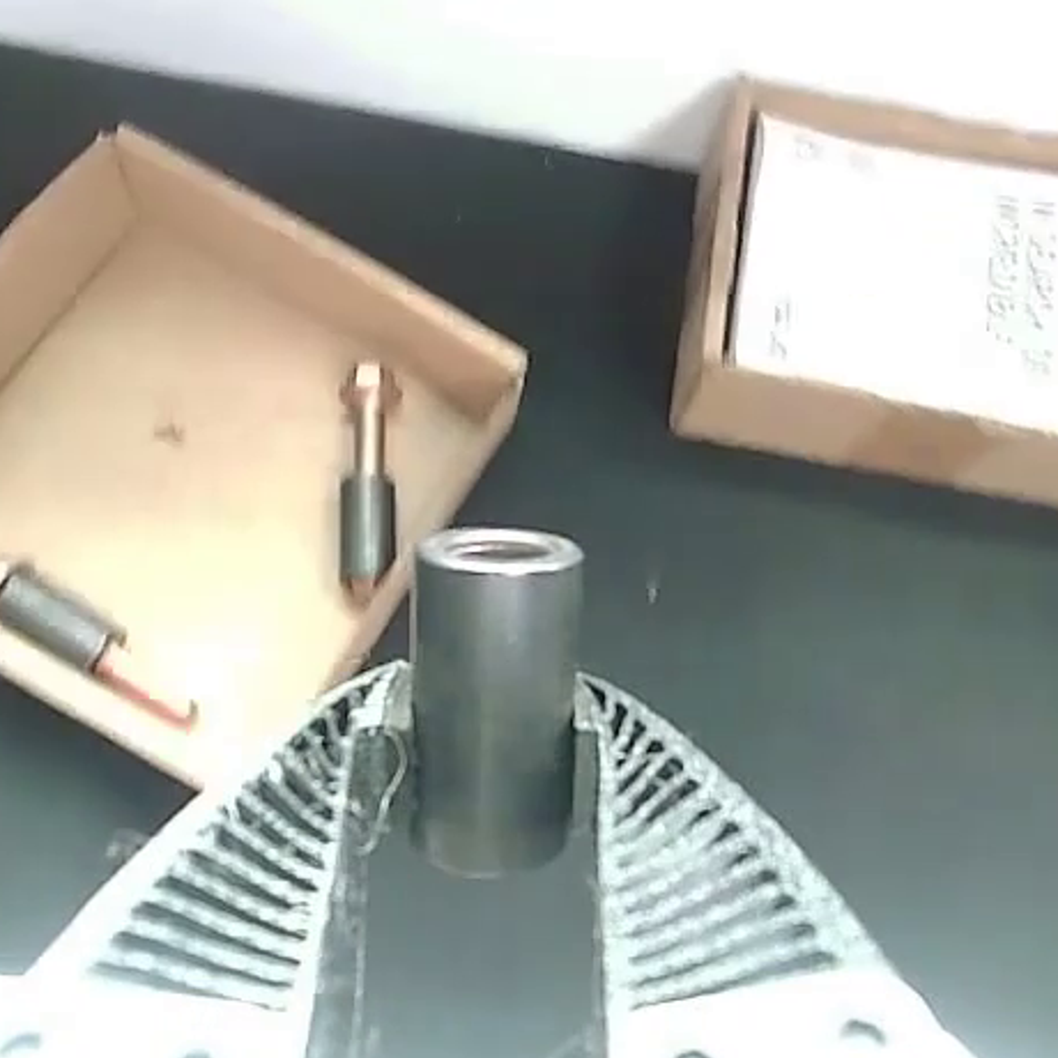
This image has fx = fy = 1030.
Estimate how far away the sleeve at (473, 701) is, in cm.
11.2
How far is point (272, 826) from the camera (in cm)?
9.8
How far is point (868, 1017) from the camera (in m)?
0.075
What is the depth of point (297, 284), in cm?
36.8
